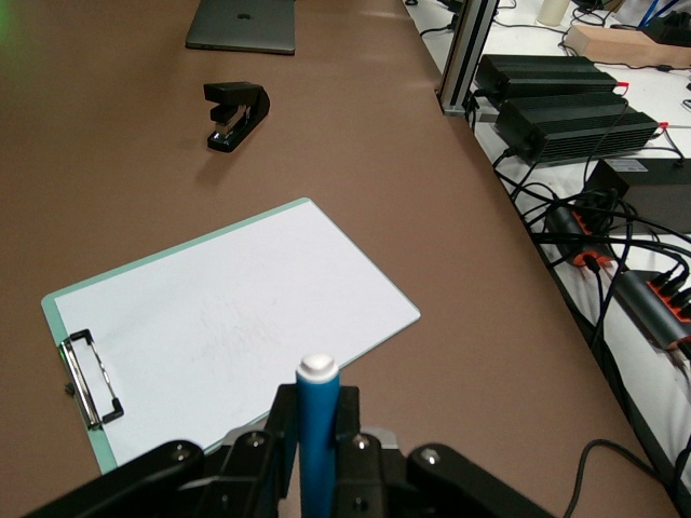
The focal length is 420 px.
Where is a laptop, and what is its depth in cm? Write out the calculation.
Pixel: (251, 26)
Endpoints: (190, 27), (294, 27)
Apparent size = 294 - 190 = 104 px
Actual size: about 21.5 cm
Depth = focal length * actual size / apparent size = 420 * 21.5 / 104 = 86.8 cm
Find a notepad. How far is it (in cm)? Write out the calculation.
Pixel: (200, 326)
Endpoints: (110, 378), (383, 274)
Apparent size = sqrt((383 - 110)^2 + (378 - 274)^2) = 292 px
Actual size: about 28.2 cm
Depth = focal length * actual size / apparent size = 420 * 28.2 / 292 = 40.6 cm
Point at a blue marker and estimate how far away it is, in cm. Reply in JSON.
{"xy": [317, 377], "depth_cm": 14.5}
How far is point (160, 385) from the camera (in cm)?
35.5
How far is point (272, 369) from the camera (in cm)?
37.9
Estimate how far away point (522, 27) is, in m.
1.153
